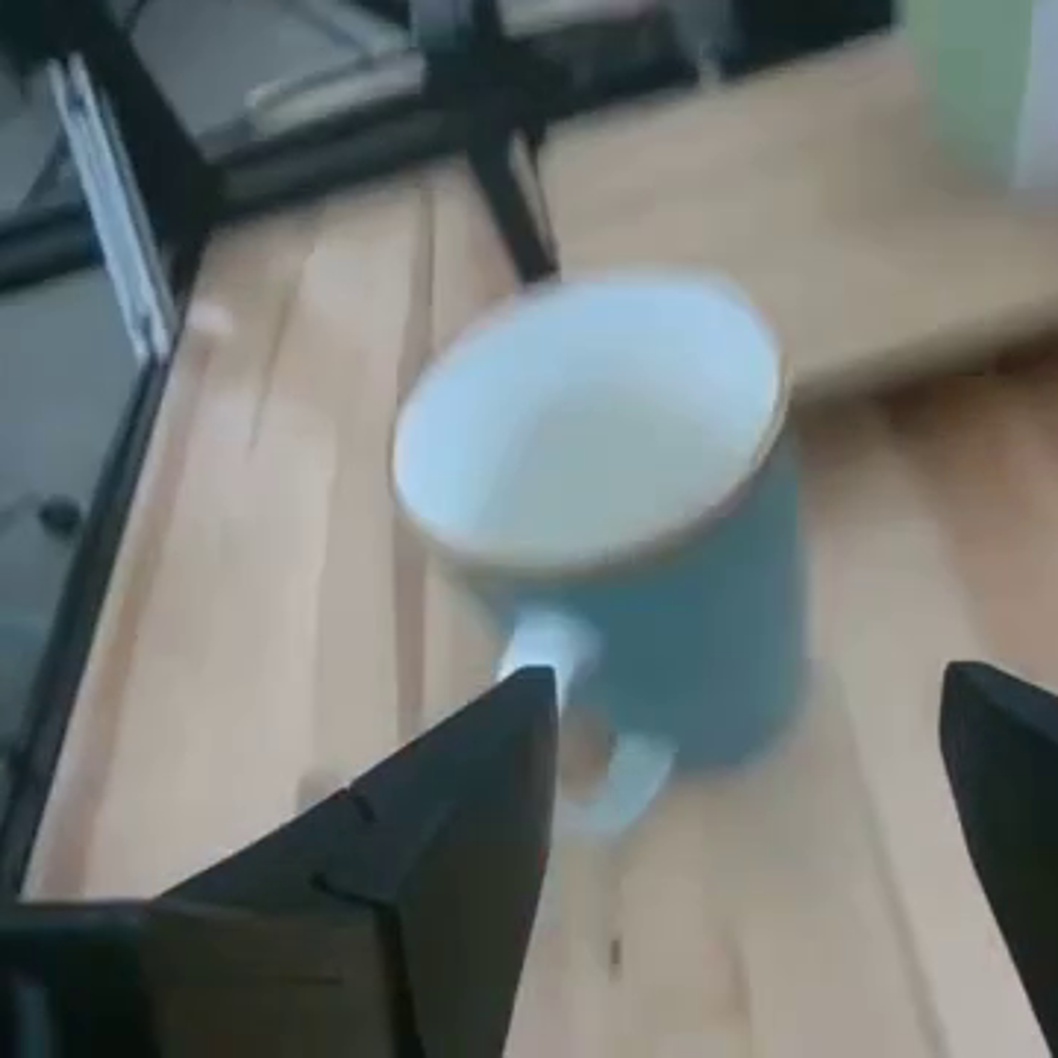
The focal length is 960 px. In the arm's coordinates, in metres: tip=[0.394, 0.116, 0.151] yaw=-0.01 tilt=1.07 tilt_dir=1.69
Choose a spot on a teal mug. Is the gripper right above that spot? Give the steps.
Teal mug: at (592, 451)
Spot straight below the gripper: (845, 1032)
Error right in the picture: about -0.036 m
Error up in the picture: about 0.089 m
Picture right, in the arm's axes = (cos(yaw), sin(yaw)) = (cos(-0.01), sin(-0.01)) = (1.000, -0.010)
Picture up, in the arm's axes = (-sin(yaw), cos(yaw)) = (0.010, 1.000)
Move = error right * picture right + error up * picture up = -0.036 * (1.000, -0.010) + 0.089 * (0.010, 1.000) = (-0.035, 0.089) m
Goal = tip + move = (0.394, 0.116) + (-0.035, 0.089) = (0.359, 0.205) m
Distance to move = sqrt((-0.035)^2 + 0.089^2) = 0.096 m
Lined up (within 0.02 m)? 0.096 >= 0.02, so no
